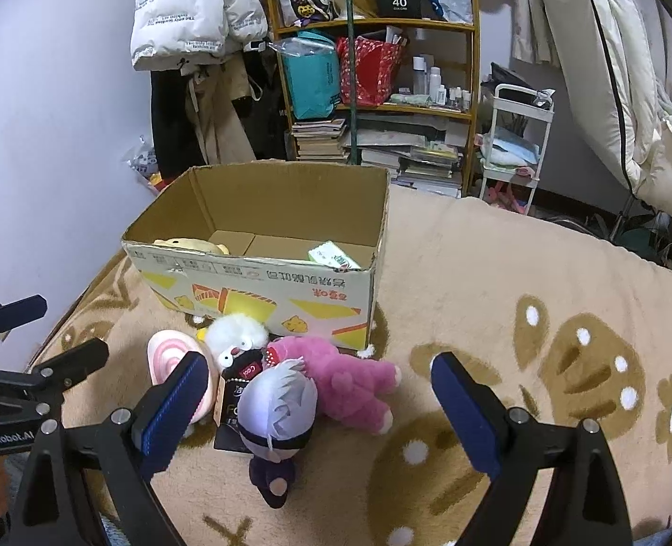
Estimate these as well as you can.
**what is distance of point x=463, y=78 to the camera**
90.3 centimeters

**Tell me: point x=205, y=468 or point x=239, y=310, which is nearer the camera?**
point x=205, y=468

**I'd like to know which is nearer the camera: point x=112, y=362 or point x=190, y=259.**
point x=190, y=259

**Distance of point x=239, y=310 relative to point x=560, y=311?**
36.2 centimeters

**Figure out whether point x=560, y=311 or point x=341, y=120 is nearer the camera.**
point x=560, y=311

